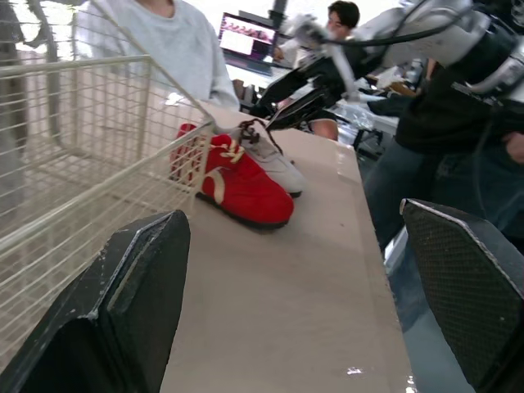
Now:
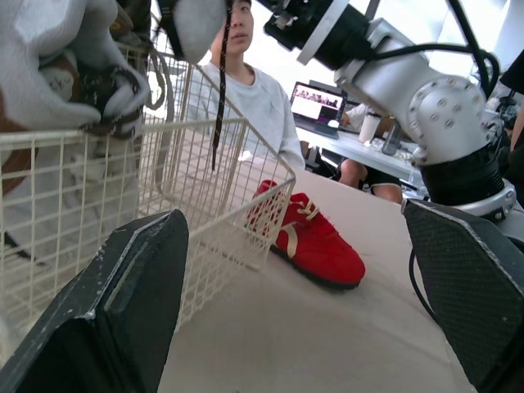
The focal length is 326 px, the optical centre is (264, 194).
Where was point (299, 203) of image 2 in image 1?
[221, 146]
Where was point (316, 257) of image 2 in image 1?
[244, 200]
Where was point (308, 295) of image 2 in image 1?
[238, 239]
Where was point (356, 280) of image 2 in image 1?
[285, 218]
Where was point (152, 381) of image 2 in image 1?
on the gripper
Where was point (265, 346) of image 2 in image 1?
[194, 295]
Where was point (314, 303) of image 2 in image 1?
[245, 245]
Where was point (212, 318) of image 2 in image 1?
hidden
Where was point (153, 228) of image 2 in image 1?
on the gripper
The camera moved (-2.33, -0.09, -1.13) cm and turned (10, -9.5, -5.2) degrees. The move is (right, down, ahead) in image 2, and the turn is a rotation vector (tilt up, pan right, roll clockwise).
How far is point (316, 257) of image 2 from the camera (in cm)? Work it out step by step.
Match in image 1: (244, 200)
Lens distortion: small
Without the rotation = (244, 200) rotated by (-10, 9.5, 5.2) degrees = (295, 258)
Shift in x = 295 - 316 = -21 px
Pixels from centre = 295 - 264 = 31 px
Depth = (focal length · move right - pixels from centre · move ahead) / shift = (326 · (-2.33) - 31 · (-1.13)) / (-21) = (-759.58 - (-35.03)) / (-21) = -724.55 / (-21) = 34.5 cm
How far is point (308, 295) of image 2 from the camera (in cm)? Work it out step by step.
Match in image 1: (238, 239)
Lens distortion: small
Without the rotation = (238, 239) rotated by (-10, 9.5, 5.2) degrees = (285, 299)
Shift in x = 285 - 308 = -23 px
Pixels from centre = 285 - 264 = 21 px
Depth = (focal length · move right - pixels from centre · move ahead) / shift = (326 · (-2.33) - 21 · (-1.13)) / (-23) = (-759.58 - (-23.73)) / (-23) = -735.85 / (-23) = 32.0 cm
